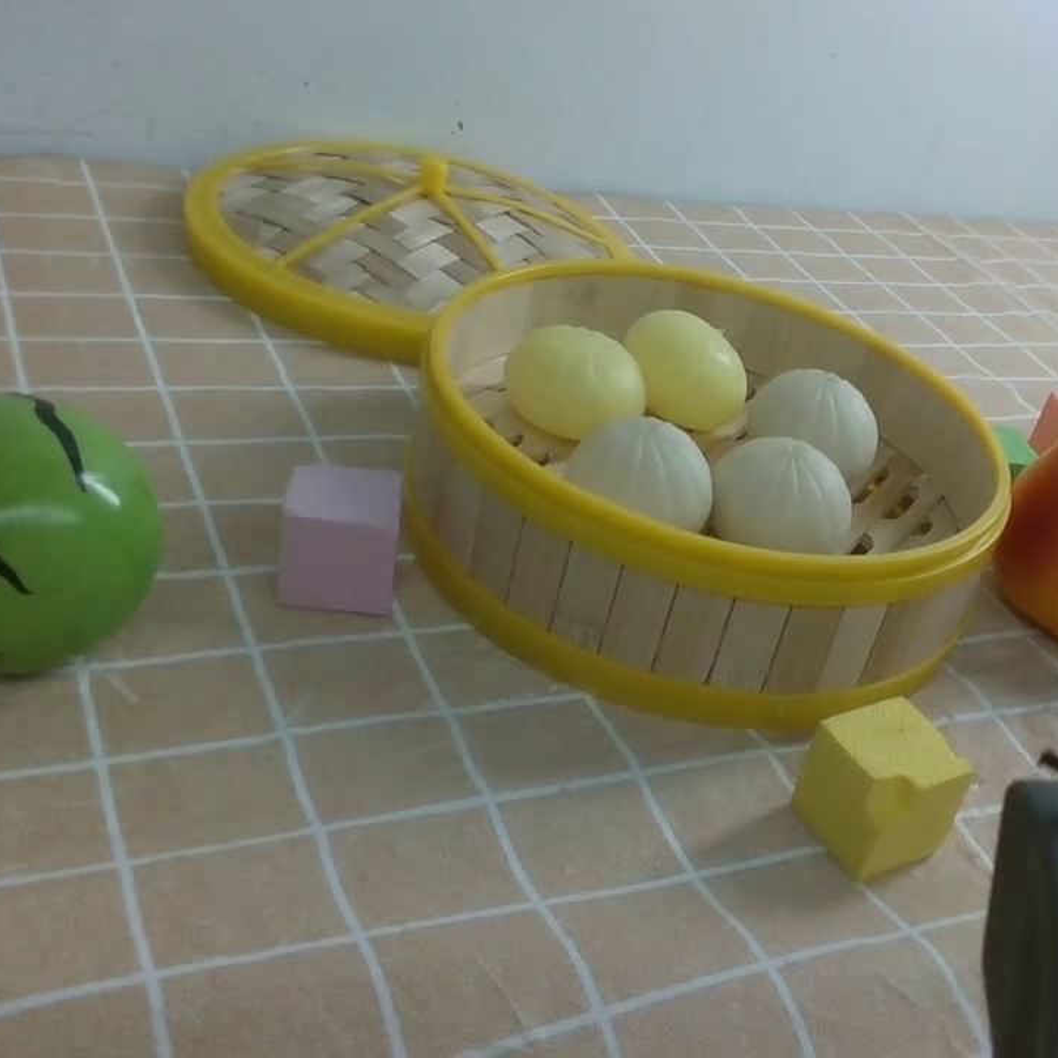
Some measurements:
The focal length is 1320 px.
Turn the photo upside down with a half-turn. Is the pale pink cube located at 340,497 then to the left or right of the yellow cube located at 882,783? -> Right.
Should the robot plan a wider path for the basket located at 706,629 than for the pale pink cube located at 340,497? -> Yes.
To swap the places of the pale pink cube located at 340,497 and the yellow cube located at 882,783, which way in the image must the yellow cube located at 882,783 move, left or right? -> Left.
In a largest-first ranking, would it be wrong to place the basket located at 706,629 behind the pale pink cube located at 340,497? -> Yes.
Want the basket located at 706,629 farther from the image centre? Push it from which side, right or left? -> Left.
